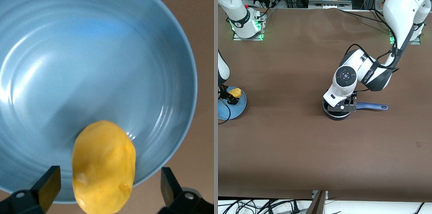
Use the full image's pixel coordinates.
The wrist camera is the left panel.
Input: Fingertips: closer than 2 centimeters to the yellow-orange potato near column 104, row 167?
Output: no
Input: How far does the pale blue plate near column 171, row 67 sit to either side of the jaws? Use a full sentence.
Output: To line the gripper up with the pale blue plate near column 171, row 67, it needs to move 5.2 centimeters to the right.
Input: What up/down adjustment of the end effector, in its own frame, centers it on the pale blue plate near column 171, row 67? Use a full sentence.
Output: Viewed through the wrist-mounted camera, the pale blue plate near column 171, row 67 is displaced vertically from the gripper's boresight by 9.6 centimeters up.
